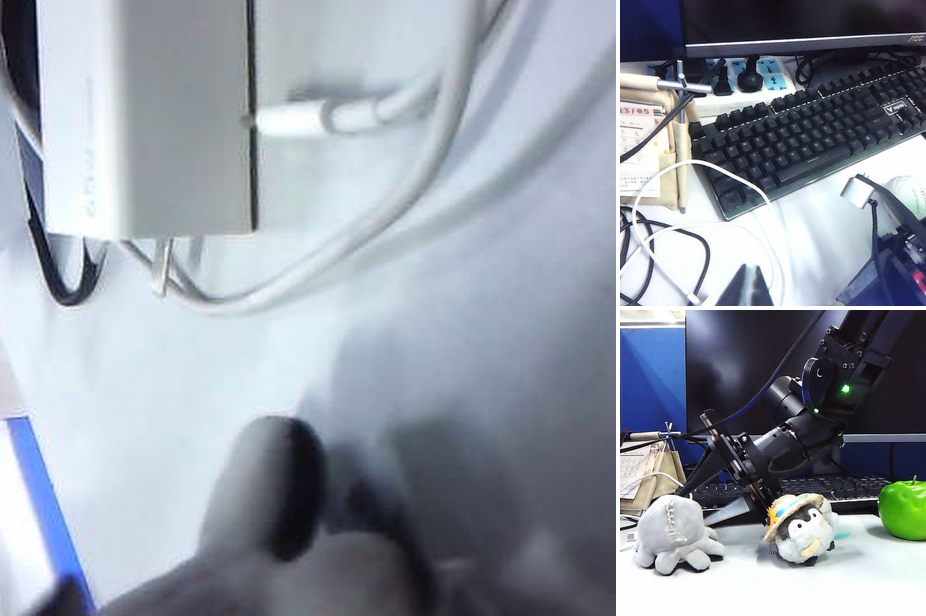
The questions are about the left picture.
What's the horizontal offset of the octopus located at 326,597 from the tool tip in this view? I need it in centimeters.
right by 0.8 centimetres
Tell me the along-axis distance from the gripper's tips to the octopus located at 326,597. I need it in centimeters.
0.7 centimetres
